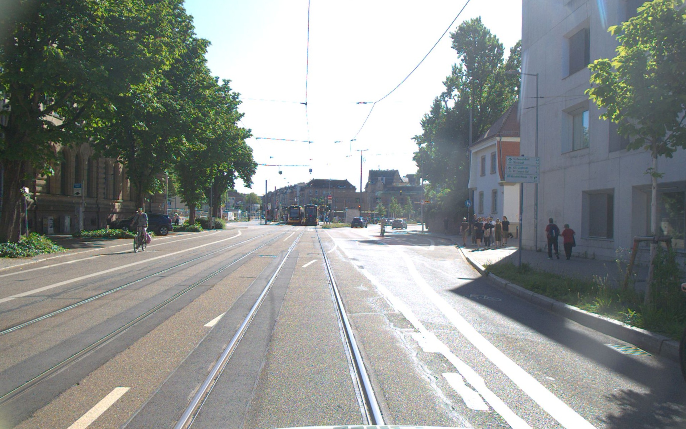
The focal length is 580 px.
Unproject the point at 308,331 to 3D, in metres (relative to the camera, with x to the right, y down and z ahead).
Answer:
(-0.54, 1.54, 7.74)

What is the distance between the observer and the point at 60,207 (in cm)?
3752

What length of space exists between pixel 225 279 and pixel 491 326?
23.9 ft

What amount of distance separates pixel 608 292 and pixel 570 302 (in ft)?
2.34

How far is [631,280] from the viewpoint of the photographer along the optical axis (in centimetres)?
955

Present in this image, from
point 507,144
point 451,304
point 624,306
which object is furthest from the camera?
point 507,144

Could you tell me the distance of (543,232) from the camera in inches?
1127

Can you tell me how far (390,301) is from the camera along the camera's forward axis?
10320 mm

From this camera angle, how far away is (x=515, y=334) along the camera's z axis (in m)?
7.92

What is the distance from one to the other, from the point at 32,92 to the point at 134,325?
16.1 metres

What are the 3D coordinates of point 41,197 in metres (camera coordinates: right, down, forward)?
(-18.61, -0.76, 35.01)

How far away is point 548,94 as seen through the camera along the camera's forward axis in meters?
28.3

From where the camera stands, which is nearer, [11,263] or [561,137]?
[11,263]

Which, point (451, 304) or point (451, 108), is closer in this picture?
point (451, 304)

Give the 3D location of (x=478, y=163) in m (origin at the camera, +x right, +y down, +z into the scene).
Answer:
(12.12, -4.23, 53.71)

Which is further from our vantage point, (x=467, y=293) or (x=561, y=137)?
(x=561, y=137)

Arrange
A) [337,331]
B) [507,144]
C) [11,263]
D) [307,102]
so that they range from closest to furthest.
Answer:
[337,331]
[11,263]
[307,102]
[507,144]

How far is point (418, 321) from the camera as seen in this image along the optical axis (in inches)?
334

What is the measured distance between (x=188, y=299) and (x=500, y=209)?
40.3 m

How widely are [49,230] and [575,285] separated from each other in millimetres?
31917

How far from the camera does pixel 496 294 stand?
12636mm

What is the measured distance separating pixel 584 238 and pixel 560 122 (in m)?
5.64

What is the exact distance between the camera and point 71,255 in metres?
22.6
